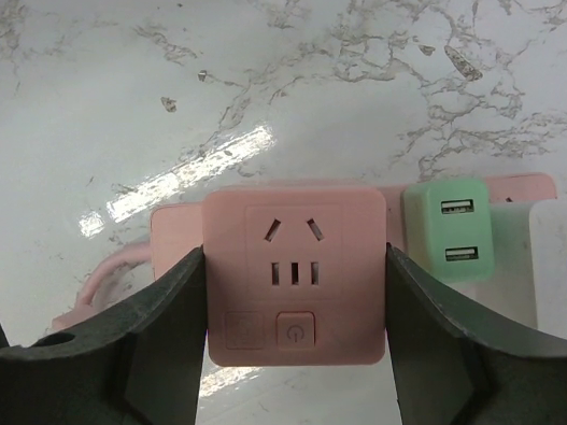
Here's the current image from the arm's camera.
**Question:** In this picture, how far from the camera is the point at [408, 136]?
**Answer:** about 23.1 cm

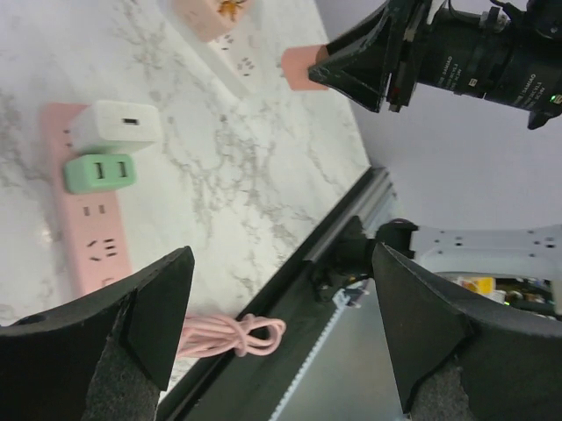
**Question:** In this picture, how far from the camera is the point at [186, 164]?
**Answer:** about 40.7 cm

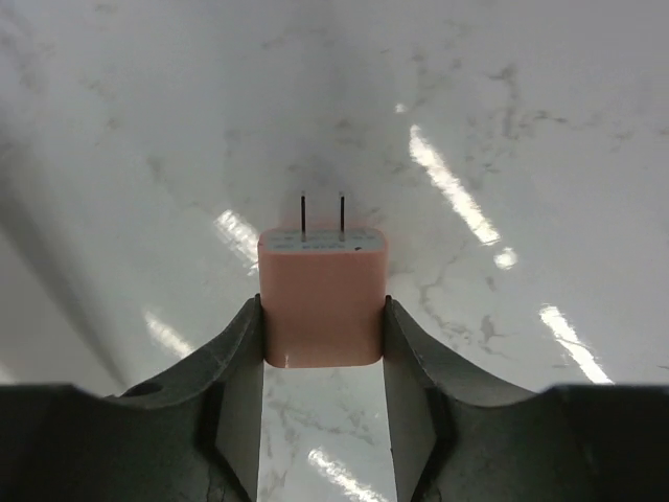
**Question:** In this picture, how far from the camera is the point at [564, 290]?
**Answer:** about 16.4 cm

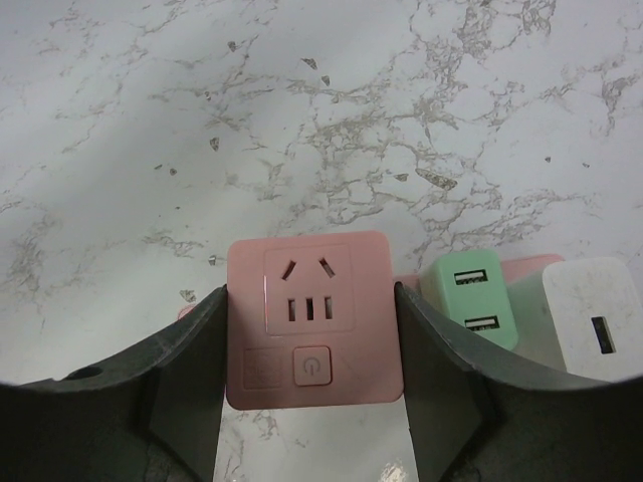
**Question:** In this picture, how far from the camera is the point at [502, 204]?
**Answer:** about 23.8 cm

